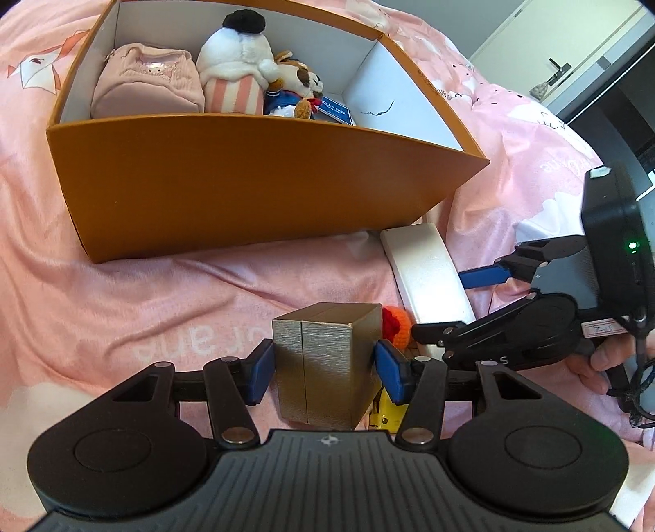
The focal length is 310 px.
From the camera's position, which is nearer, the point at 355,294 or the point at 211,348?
the point at 211,348

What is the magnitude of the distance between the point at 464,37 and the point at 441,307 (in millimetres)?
2590

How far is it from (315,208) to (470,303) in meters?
0.184

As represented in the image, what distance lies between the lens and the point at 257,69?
0.210m

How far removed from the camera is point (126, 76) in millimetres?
141

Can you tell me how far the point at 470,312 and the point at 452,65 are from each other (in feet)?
3.235

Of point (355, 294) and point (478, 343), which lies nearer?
point (478, 343)

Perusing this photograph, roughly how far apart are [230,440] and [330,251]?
0.645 ft

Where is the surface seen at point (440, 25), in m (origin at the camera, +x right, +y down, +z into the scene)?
(0.837, -1.849, 1.606)

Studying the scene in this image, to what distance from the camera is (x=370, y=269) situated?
0.260 meters

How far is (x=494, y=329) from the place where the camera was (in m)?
0.176

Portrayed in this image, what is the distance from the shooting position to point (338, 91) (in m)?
0.351

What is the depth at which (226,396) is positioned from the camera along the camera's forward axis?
0.076 metres

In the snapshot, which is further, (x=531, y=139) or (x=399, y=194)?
(x=531, y=139)

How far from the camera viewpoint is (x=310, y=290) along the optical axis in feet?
0.705

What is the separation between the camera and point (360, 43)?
0.282 m

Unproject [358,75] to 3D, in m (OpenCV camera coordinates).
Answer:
(0.037, -0.250, 0.327)

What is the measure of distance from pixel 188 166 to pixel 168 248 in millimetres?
73

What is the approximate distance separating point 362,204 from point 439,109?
13.8 centimetres

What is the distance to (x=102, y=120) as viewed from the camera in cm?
7.6

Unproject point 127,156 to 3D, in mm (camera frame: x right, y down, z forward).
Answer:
(-82, -47, 98)

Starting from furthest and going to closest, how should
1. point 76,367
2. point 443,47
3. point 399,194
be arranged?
point 443,47 > point 399,194 > point 76,367

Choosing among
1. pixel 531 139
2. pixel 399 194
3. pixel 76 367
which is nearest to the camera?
pixel 76 367
